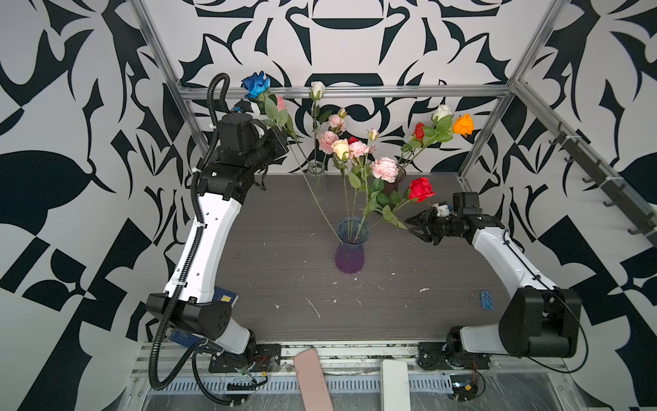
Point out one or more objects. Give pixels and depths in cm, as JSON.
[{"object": "clear glass vase", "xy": [317, 181], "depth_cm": 104.7}]
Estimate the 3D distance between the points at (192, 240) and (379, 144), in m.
0.92
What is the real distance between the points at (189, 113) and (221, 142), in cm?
67.2
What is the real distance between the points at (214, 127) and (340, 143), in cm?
32.9
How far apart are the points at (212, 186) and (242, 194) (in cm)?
5.7
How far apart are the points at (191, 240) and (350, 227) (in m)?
0.49
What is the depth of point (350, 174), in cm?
76.5
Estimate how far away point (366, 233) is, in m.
0.79
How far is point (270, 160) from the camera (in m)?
0.60
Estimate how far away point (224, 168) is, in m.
0.49
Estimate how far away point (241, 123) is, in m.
0.48
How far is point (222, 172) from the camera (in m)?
0.47
